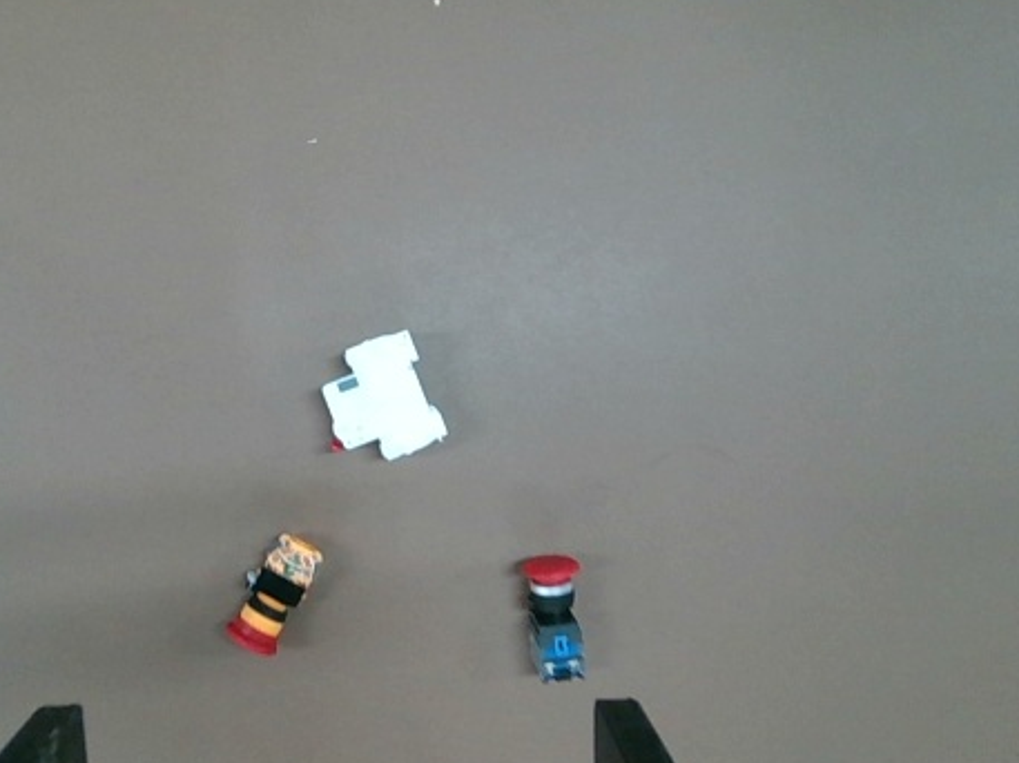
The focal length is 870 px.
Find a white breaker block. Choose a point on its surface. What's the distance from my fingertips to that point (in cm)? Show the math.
Where the fingertips would meet: at (340, 717), depth ≈ 16.4 cm
White breaker block: at (389, 396), depth ≈ 56.1 cm
Forward = object depth - fingertip depth = 56.1 - 16.4 = 39.7 cm
Right of the fingertips ≈ 0.5 cm
Down from the fingertips ≈ -6.4 cm
Total distance = √(forward² + right² + down²) = √(39.7² + 0.5² + (-6.4)²) = 40.2 cm
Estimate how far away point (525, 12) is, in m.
0.589
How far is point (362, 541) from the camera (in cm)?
59.8
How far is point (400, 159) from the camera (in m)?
0.591
